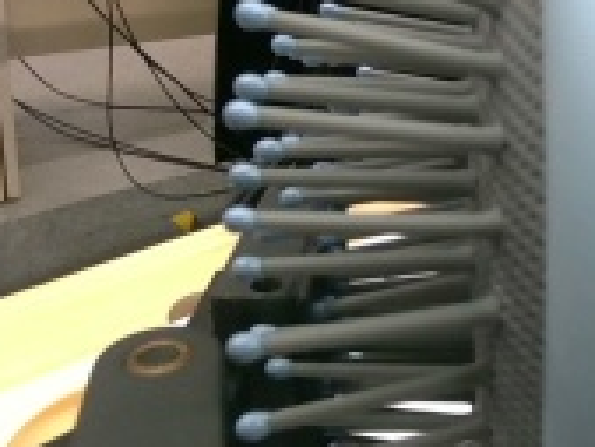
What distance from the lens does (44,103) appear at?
7.210 feet

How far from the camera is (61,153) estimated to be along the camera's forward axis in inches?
79.11

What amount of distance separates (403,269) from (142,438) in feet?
0.100

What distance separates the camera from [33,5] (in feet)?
5.328

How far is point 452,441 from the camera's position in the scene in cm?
7.8

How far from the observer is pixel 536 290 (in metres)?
0.063

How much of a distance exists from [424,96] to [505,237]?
2.1 centimetres

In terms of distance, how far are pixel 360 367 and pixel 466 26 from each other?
0.039 m

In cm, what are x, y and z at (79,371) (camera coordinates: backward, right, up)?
(-42.7, -11.0, -7.6)

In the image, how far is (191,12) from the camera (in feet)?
6.071

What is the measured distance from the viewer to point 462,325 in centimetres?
7.3

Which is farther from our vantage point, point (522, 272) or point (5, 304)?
point (5, 304)

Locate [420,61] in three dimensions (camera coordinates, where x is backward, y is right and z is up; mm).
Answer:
(-80, 13, 17)

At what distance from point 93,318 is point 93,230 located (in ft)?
4.280

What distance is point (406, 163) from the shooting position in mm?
84

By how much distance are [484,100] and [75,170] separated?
195.4 centimetres

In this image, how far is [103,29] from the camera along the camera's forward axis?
1.743 meters

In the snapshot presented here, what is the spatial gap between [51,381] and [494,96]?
0.384m

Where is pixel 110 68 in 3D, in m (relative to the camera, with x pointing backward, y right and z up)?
(-2.348, -0.534, 0.459)

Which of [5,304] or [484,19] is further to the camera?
[5,304]
